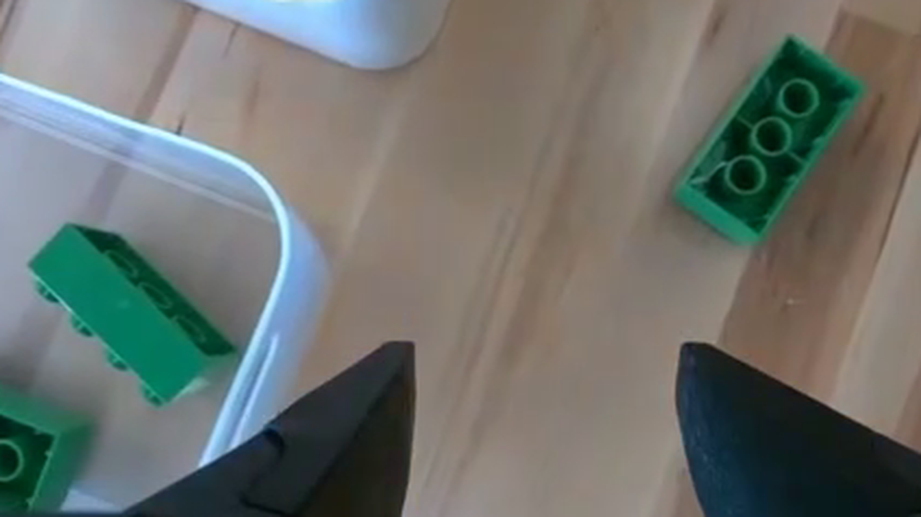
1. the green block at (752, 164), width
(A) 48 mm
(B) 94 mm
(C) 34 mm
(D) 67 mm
(C)
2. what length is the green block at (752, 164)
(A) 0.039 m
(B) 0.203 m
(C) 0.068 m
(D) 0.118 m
(C)
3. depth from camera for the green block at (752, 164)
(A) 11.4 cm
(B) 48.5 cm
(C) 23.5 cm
(C)
